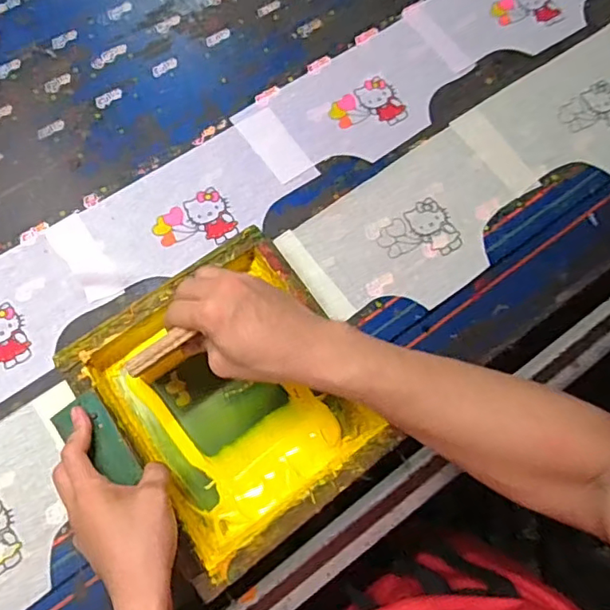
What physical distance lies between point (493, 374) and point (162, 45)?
51.1 centimetres

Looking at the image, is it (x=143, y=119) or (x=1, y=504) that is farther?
(x=143, y=119)

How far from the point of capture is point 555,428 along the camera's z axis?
0.380 m

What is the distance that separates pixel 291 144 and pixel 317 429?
0.309 metres

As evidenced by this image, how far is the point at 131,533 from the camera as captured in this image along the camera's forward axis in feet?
1.274

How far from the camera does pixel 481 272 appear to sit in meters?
0.595

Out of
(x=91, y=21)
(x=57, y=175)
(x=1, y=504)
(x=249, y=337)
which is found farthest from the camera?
(x=91, y=21)

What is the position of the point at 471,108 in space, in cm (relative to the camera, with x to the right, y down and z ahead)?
(18.7, -22.6, 63.9)

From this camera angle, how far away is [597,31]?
691 mm

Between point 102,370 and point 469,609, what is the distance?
0.383 metres

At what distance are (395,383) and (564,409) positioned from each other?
4.36 inches

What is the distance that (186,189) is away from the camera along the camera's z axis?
0.571 meters

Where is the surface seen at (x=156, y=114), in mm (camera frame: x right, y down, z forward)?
(-169, -216, 587)

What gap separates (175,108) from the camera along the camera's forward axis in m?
0.594

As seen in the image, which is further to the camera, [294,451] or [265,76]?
[265,76]

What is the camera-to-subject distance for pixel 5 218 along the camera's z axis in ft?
1.760

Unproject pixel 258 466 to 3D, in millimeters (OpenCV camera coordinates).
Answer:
(-45, 150, 510)

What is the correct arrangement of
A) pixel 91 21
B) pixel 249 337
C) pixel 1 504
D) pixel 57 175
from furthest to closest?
pixel 91 21 → pixel 57 175 → pixel 1 504 → pixel 249 337

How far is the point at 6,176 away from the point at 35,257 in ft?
0.334

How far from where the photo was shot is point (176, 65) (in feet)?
2.002

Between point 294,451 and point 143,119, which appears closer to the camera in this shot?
point 294,451

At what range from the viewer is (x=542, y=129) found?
0.646 m

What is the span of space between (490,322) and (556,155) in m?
0.211
